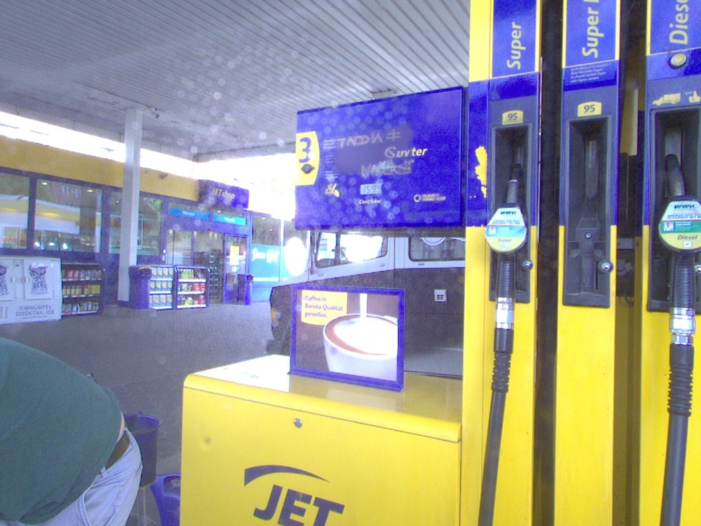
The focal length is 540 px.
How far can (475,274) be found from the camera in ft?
4.90

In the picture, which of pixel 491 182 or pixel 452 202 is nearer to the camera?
pixel 452 202

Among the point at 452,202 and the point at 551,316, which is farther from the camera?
the point at 551,316

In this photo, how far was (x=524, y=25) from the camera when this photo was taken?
3.90 ft

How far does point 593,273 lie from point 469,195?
31 centimetres

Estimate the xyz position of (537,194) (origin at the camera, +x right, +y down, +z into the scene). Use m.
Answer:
(0.45, -0.16, 1.35)

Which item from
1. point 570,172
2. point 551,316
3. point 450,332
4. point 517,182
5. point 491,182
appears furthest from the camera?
point 450,332

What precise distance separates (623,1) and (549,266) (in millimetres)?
605

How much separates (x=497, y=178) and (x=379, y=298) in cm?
439

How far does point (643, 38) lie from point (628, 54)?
7.3 inches

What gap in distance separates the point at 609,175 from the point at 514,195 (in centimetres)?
20

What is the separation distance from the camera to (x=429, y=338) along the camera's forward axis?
5638mm

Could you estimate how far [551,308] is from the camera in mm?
4980

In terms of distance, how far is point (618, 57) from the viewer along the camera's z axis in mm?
1301

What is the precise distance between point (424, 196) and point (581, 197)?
1.31ft

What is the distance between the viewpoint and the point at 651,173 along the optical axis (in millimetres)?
1131

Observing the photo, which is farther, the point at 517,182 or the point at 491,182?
the point at 491,182

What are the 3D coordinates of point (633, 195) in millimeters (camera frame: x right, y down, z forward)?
(654, -151, 1333)

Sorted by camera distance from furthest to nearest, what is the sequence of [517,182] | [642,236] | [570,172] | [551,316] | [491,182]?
[551,316], [491,182], [517,182], [570,172], [642,236]

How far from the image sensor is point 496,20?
121 cm

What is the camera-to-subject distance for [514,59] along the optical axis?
3.89 feet

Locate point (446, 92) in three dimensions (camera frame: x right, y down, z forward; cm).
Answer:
(25, -43, 144)

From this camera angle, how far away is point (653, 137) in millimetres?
1145
